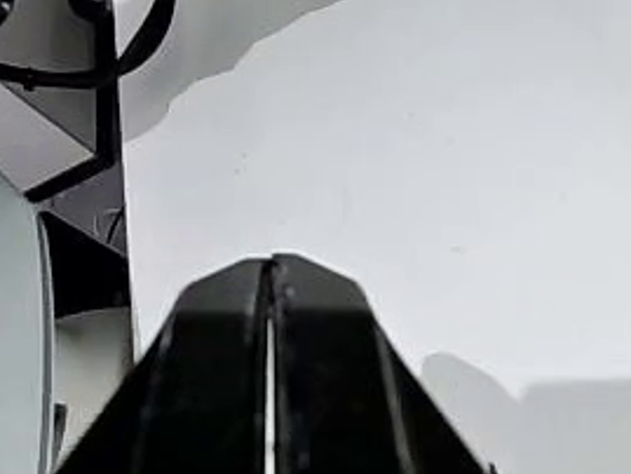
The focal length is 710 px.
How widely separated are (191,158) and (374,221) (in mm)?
95

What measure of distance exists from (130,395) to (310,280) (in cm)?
2.6

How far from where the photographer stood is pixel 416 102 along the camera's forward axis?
257 millimetres

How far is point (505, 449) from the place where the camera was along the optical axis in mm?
198

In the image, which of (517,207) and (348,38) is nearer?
(517,207)

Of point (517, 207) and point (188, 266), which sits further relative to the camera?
point (188, 266)

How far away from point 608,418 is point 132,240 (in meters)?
0.19

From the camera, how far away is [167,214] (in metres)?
0.29

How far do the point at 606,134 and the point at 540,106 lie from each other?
23 mm

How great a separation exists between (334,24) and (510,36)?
74 millimetres

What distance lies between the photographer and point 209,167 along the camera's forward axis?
0.29 metres

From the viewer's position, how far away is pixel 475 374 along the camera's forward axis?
210 millimetres

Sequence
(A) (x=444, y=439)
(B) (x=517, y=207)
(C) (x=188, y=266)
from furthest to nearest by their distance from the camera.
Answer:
(C) (x=188, y=266), (B) (x=517, y=207), (A) (x=444, y=439)

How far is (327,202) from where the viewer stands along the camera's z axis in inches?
10.16

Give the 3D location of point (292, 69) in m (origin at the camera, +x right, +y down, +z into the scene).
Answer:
(-0.010, -0.069, 0.292)

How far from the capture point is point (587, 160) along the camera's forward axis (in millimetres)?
219

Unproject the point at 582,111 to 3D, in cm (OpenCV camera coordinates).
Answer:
(8.2, -3.9, 22.6)

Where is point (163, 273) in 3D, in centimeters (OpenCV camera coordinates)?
(-6.2, 1.5, 28.2)

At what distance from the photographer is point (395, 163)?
0.25 meters

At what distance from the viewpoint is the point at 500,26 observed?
0.25 m

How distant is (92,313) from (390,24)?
0.16 meters

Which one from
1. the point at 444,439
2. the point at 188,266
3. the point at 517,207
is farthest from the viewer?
the point at 188,266

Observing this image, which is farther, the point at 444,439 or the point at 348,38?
the point at 348,38
